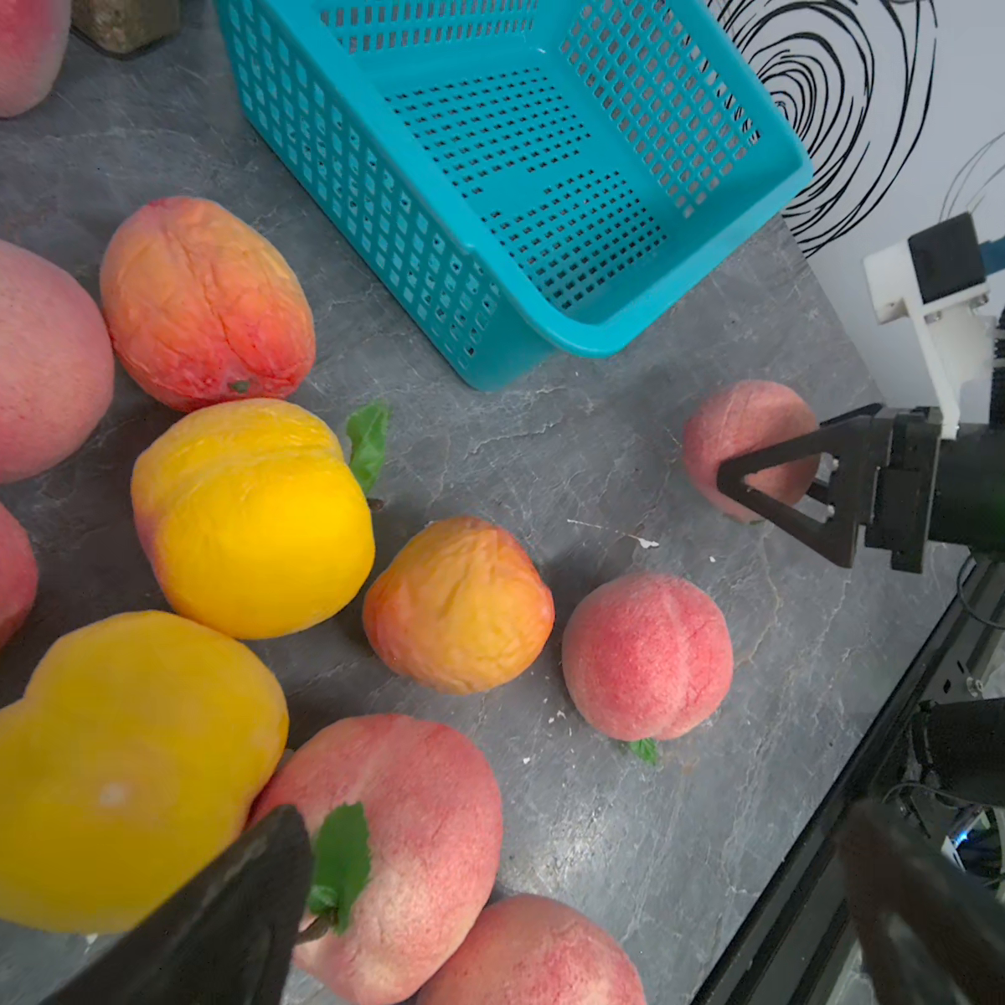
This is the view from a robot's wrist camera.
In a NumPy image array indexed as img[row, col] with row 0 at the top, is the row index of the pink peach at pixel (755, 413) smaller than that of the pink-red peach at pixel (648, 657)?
Yes.
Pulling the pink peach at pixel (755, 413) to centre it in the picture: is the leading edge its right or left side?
Left.
